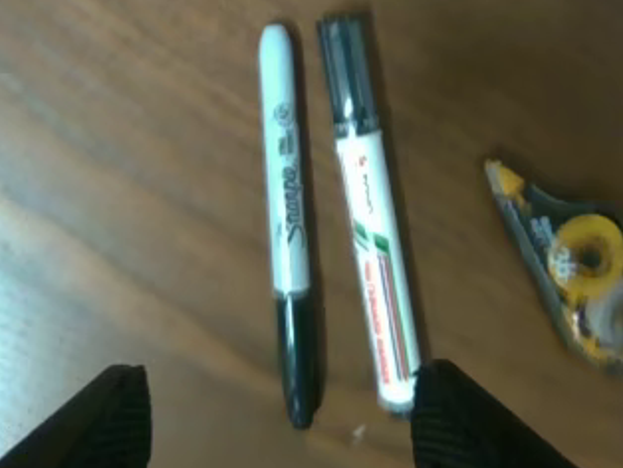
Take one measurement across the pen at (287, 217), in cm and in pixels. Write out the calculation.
Actual size ≈ 14.0 cm
Endpoints: (272, 24), (305, 427)
Size in the image = √((305 - 272)² + (427 - 24)²) = 404 px
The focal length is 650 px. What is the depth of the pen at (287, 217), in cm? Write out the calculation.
Depth = focal length × actual size / size in the image = 650 × 14.0 / 404 = 22.5 cm
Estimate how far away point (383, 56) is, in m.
0.218
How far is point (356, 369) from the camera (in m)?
0.232
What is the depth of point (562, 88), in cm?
22.8
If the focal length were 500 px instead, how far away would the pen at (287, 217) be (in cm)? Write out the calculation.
Depth = focal length × actual size / size in the image = 500 × 14.0 / 404 = 17.3 cm
